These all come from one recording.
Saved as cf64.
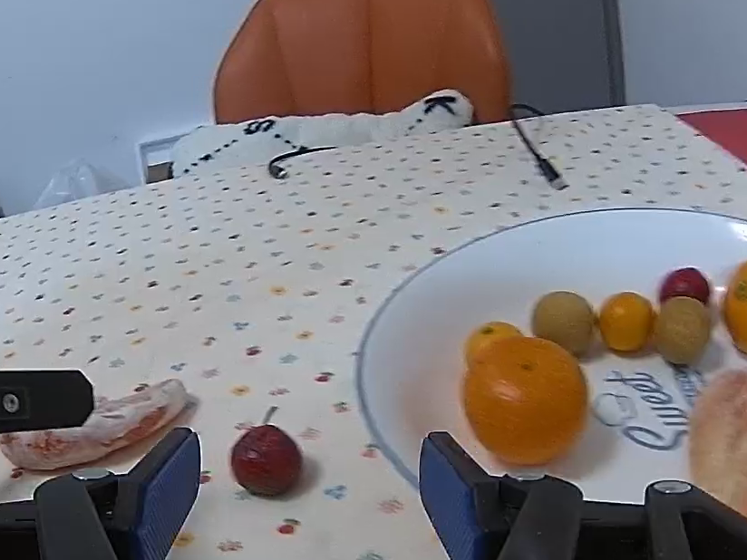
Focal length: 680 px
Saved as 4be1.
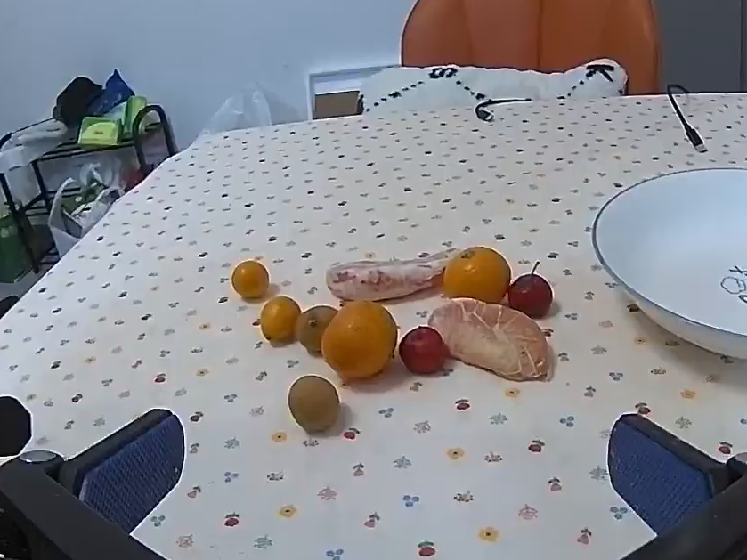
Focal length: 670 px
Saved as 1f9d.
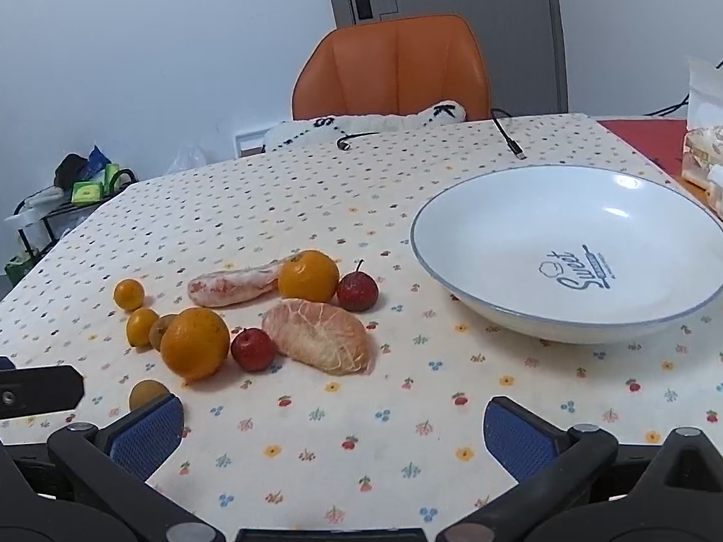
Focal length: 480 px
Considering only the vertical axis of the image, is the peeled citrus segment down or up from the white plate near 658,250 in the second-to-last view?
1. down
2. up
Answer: 1.
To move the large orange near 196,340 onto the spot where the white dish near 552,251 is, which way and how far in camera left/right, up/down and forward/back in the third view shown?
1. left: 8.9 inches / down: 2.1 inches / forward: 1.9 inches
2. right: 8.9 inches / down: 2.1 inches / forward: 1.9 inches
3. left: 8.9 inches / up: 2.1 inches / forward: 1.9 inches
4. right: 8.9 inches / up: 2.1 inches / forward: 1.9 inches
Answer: 4.
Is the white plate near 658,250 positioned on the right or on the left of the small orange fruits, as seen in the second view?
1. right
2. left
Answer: 1.
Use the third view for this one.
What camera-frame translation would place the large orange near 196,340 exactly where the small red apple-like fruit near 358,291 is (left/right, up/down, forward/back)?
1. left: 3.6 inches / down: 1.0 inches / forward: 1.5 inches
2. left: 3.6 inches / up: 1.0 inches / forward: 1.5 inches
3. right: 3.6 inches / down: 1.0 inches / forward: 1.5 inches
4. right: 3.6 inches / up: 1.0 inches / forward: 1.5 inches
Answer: 4.
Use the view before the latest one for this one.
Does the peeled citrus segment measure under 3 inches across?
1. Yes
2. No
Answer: 1.
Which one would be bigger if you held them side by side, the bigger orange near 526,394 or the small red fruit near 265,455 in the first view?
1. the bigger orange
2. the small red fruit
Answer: 1.
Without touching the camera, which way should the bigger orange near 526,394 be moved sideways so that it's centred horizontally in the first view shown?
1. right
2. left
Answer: 2.
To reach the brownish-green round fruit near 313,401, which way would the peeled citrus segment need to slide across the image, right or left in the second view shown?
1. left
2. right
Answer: 1.
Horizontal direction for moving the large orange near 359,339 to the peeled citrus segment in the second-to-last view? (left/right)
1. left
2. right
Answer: 2.
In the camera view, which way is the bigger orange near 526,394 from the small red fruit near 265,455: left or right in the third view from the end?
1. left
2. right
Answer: 2.
